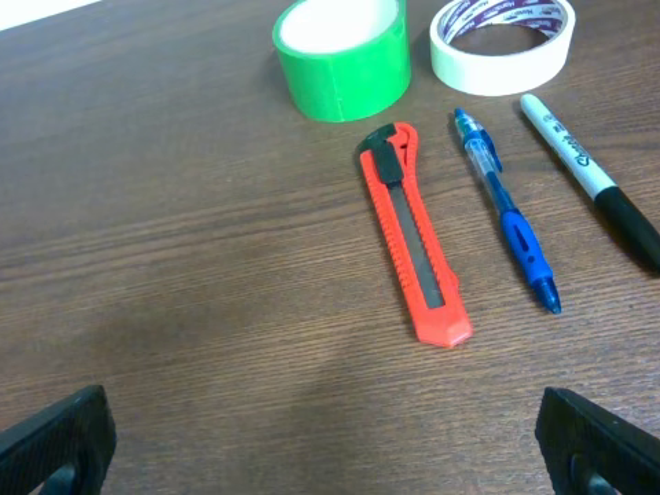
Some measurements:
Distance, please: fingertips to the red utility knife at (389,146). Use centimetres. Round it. 20cm
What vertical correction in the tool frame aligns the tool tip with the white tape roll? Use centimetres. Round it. up by 5cm
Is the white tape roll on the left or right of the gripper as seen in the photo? right
